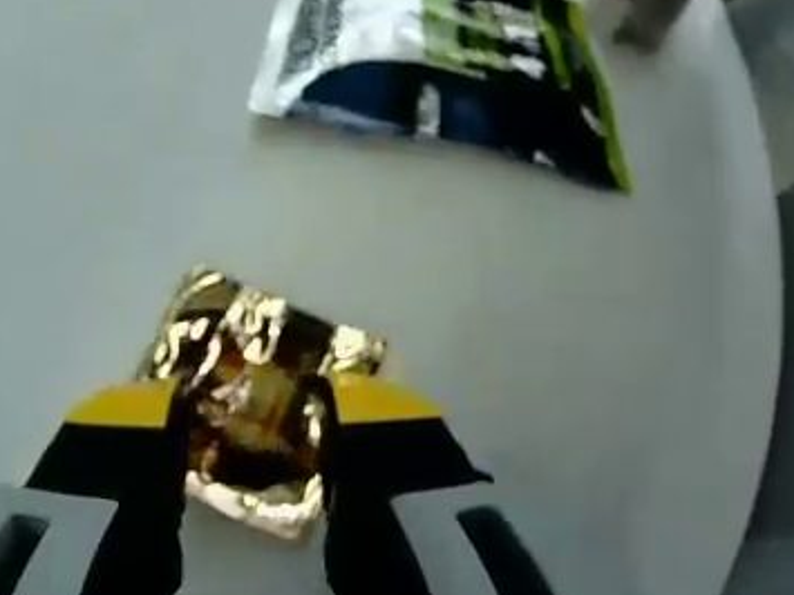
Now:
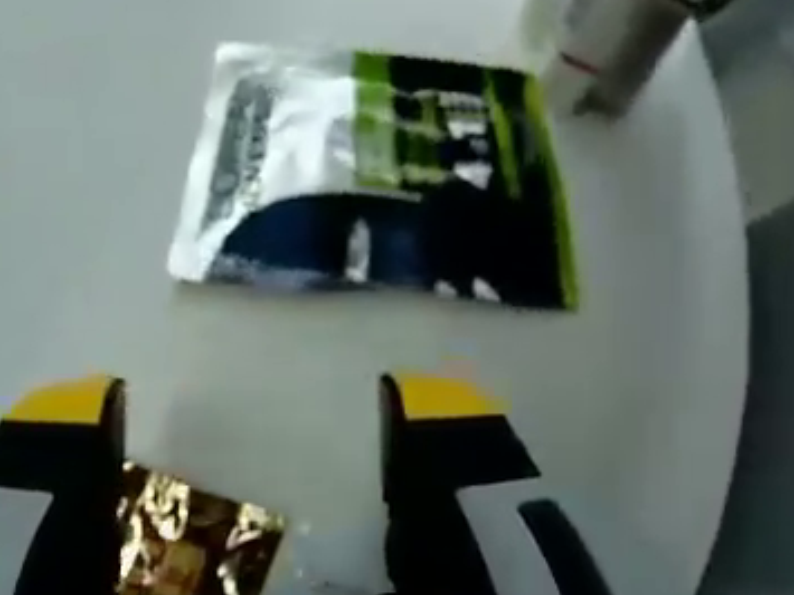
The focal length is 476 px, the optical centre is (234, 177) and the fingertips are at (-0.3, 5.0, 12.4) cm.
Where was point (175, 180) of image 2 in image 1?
[254, 41]
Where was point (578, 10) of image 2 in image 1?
out of view
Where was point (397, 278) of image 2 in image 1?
[465, 138]
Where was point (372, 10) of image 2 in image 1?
out of view
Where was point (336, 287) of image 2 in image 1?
[409, 138]
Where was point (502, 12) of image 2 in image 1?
out of view
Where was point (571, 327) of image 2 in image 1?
[623, 210]
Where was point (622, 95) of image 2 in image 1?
[656, 29]
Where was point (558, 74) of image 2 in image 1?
[599, 2]
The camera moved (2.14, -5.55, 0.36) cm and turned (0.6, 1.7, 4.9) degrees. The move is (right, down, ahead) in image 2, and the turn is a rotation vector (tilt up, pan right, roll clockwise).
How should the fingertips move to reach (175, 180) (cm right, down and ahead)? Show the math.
Same point in image 1: (254, 41)
Lens distortion: small
With the camera's turn undone = (254, 41) rotated by (-0.6, -1.7, -4.9) degrees = (228, 46)
Disparity in y = 46 - 180 = -134 px
Pixels from centre = 46 - 177 = -131 px
Depth = (focal length * move down - pixels from centre * move ahead) / disparity = (476 * (-5.55) - (-131) * 0.36) / (-134) = (-2641.8 - (-47.16)) / (-134) = -2594.64 / (-134) = 19.4 cm
Right of the camera = (x - centre x) * depth / focal length = (175 - 234) * 19.4 / 476 = -2.4 cm
Down from the camera = (y - centre y) * depth / focal length = (180 - 177) * 19.4 / 476 = 0.1 cm
From the fingertips = (right, down, depth) - fingertips = (-2.4, 0.1, 19.4) - (-0.3, 5.0, 12.4) = (-2.1, -4.9, 7.0) cm
Would the fingertips close on that exact spot? no
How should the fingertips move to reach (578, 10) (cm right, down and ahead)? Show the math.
Same point in image 1: out of view, so can't triangulate
Estimated depth ~ 15.2 cm
Right of the camera ~ 14.4 cm
Down from the camera ~ -7.0 cm
From the fingertips = (right, down, depth) - fingertips = (14.4, -7.0, 15.2) - (-0.3, 5.0, 12.4) = (14.7, -12.0, 2.8) cm
Would the fingertips close on that exact spot? no
